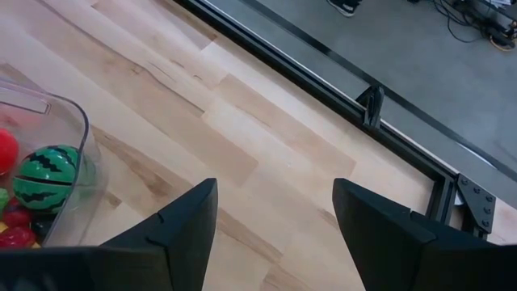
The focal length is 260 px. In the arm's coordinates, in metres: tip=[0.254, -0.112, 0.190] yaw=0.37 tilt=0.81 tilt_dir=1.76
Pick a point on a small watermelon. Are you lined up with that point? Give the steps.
Small watermelon: at (47, 170)
Going straight down, the gripper lands at: (232, 236)
Gap right in the image ≈ -0.166 m
Gap up in the image ≈ 0.043 m
Image right, in the arm's axes = (cos(yaw), sin(yaw)) = (cos(0.37), sin(0.37)) = (0.932, 0.362)
Image up, in the arm's axes = (-sin(yaw), cos(yaw)) = (-0.362, 0.932)
Move = gap right × image right + gap up × image up = -0.166 × (0.932, 0.362) + 0.043 × (-0.362, 0.932) = (-0.170, -0.020) m
Goal = tip + move = (0.254, -0.112) + (-0.170, -0.020) = (0.084, -0.132) m
Length of the move = √((-0.170)² + (-0.020)²) = 0.171 m
Lined up (within 0.02 m)? 0.171 ≥ 0.02, so no
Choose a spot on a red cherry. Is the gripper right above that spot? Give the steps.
Red cherry: at (17, 237)
Going straight down, the gripper lands at: (232, 236)
Gap right in the image ≈ -0.183 m
Gap up in the image ≈ -0.008 m
Image right, in the arm's axes = (cos(yaw), sin(yaw)) = (cos(0.37), sin(0.37)) = (0.932, 0.362)
Image up, in the arm's axes = (-sin(yaw), cos(yaw)) = (-0.362, 0.932)
Move = gap right × image right + gap up × image up = -0.183 × (0.932, 0.362) + (-0.008) × (-0.362, 0.932) = (-0.168, -0.074) m
Goal = tip + move = (0.254, -0.112) + (-0.168, -0.074) = (0.086, -0.186) m
Length of the move = √((-0.168)² + (-0.074)²) = 0.184 m
Lined up (within 0.02 m)? 0.184 ≥ 0.02, so no
